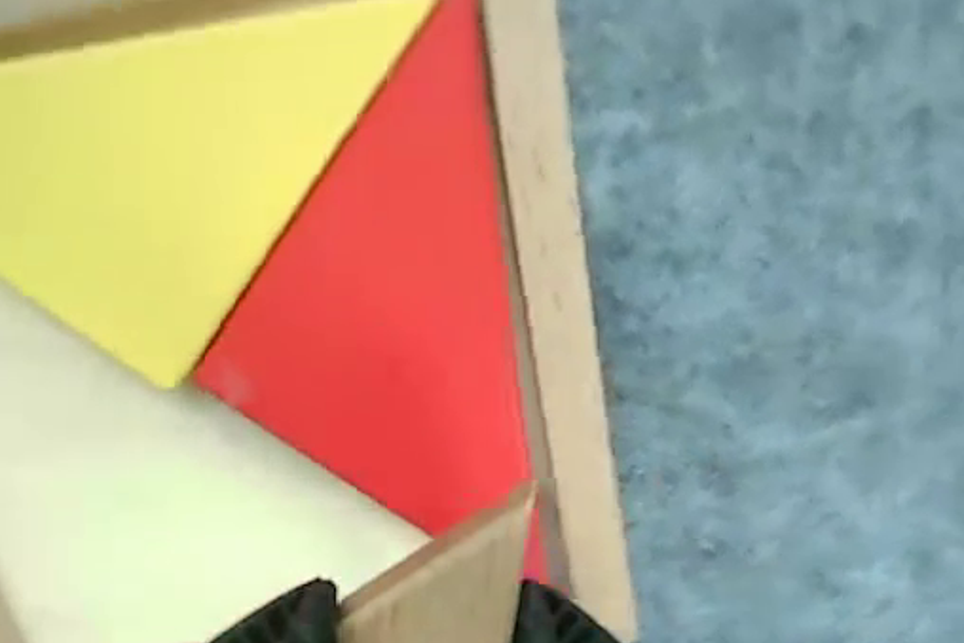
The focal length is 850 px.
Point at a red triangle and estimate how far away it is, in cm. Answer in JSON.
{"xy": [369, 344], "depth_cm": 12.5}
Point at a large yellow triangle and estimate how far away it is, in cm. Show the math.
Position in the image: (120, 171)
Edge pixels: (107, 42), (170, 385)
Apparent span = sqrt((170 - 107)**2 + (385 - 42)**2) = 349 px
Real span ~ 4.7 cm
Depth = focal length * real span / apparent span = 850 * 4.7 / 349 = 11.4 cm
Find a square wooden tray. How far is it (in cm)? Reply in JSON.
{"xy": [555, 317], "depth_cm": 12.2}
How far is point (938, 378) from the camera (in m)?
0.129
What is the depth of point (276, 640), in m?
0.110
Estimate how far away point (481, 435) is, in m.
0.129
